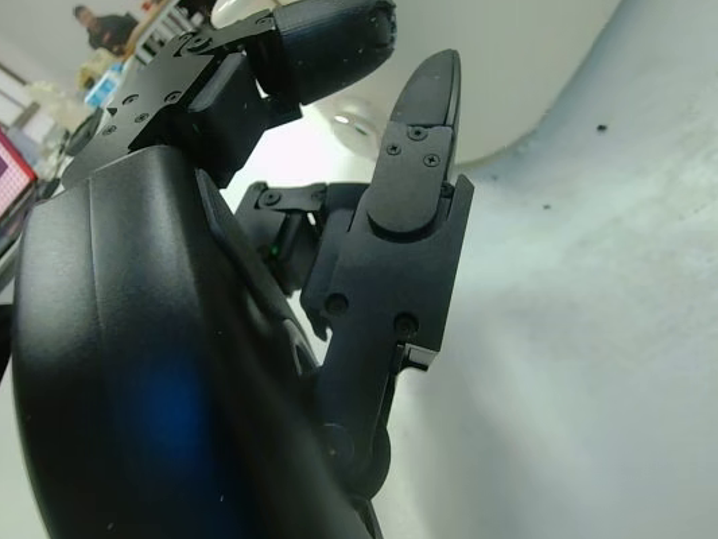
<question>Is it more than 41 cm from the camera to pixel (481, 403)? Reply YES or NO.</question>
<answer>NO</answer>
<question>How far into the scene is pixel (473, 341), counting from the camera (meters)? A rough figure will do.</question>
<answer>Approximately 0.18 m</answer>
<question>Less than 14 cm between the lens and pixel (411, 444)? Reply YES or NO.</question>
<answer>NO</answer>
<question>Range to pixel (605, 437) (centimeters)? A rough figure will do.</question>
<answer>Approximately 14 cm</answer>
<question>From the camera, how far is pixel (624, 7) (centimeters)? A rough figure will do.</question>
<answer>Approximately 22 cm</answer>
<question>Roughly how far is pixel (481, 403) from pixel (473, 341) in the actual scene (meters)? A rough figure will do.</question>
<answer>Approximately 0.03 m</answer>
